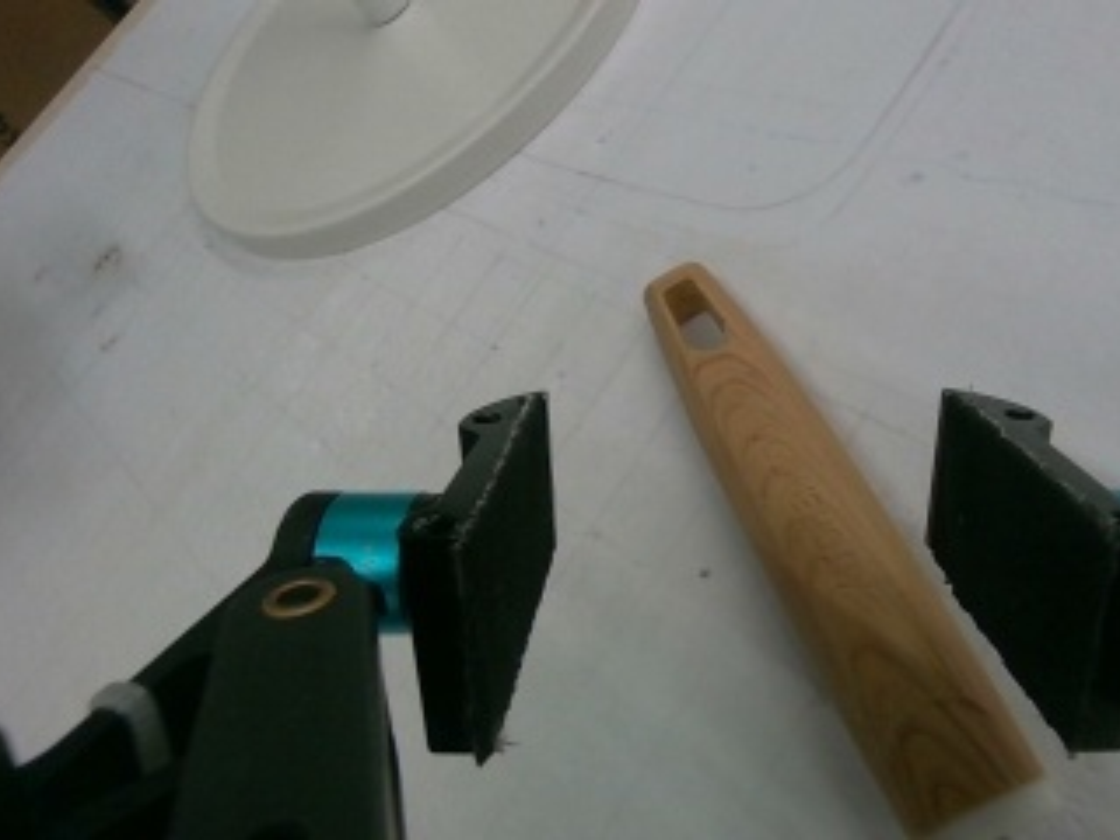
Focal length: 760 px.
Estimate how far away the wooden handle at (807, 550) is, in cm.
13.1
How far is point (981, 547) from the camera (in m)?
0.088
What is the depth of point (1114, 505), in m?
0.070
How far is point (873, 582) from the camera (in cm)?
12.6
